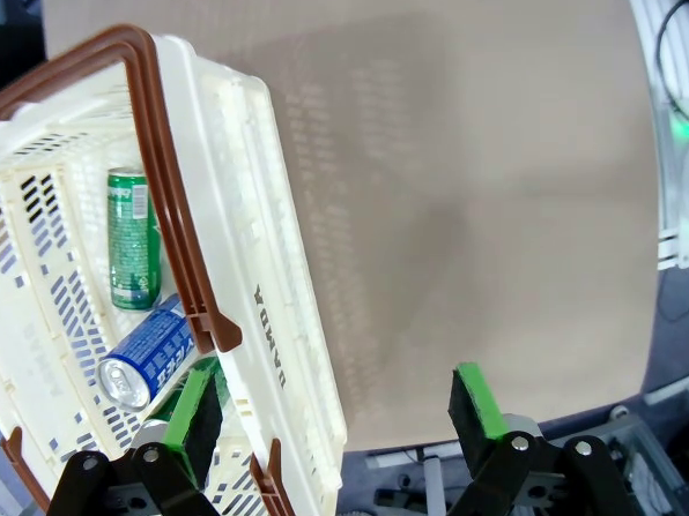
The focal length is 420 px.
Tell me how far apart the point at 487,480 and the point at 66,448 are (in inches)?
15.51

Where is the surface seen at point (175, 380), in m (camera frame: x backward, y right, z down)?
(-0.370, -0.163, 0.118)

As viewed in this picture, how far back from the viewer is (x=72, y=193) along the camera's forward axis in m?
0.376

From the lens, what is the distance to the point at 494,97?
324 millimetres

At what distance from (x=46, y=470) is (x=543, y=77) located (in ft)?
1.838

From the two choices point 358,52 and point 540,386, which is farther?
point 540,386

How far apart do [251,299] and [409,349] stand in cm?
21.4

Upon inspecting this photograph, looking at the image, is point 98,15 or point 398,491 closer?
point 98,15

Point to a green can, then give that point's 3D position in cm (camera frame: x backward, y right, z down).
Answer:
[134, 254], at (-34.4, -18.8, -0.3)

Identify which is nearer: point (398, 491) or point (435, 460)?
point (435, 460)

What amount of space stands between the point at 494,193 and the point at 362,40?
0.173m

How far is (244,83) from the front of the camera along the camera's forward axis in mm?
274

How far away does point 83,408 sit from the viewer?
0.345 metres

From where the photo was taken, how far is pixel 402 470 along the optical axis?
58.67 inches

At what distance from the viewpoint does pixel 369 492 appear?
5.060 ft

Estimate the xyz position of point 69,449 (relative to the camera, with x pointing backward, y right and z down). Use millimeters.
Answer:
(-309, -261, 183)

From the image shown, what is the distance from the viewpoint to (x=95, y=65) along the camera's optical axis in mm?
148

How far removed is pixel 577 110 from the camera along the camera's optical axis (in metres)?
0.318

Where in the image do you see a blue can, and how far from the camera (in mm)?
(146, 360), 291 mm
